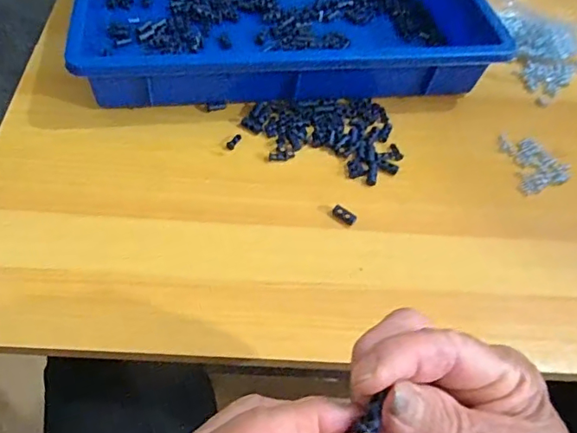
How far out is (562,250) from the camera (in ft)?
1.30

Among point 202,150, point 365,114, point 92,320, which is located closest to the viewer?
point 92,320

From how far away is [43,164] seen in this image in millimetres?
378

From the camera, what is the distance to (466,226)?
392 millimetres

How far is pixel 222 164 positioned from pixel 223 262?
0.09 meters

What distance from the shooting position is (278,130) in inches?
16.71

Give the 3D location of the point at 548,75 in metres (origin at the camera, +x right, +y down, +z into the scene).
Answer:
(0.249, -0.136, 0.506)

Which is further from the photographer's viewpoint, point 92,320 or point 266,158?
point 266,158

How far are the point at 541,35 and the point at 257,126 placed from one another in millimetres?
313

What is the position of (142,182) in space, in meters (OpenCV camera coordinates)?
(-0.114, -0.027, 0.381)

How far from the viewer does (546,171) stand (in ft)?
1.42

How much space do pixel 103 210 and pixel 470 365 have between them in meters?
0.27

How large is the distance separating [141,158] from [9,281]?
0.445 ft

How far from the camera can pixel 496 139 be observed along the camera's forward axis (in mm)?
456

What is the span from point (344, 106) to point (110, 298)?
0.845 feet

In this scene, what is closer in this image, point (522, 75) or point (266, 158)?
point (266, 158)

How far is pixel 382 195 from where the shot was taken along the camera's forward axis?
40.5 cm

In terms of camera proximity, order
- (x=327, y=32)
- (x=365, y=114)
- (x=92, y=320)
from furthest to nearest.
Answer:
(x=327, y=32) → (x=365, y=114) → (x=92, y=320)

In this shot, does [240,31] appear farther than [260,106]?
Yes

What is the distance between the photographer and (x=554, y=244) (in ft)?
1.30

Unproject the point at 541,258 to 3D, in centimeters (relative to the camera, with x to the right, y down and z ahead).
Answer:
(18.5, 3.1, 39.1)

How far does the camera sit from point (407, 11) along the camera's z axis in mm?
540

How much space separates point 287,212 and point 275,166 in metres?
0.04
